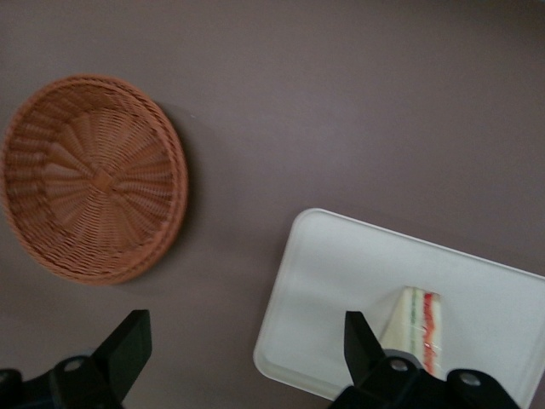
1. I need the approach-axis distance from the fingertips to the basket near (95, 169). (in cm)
35
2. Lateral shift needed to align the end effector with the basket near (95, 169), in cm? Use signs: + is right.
-26
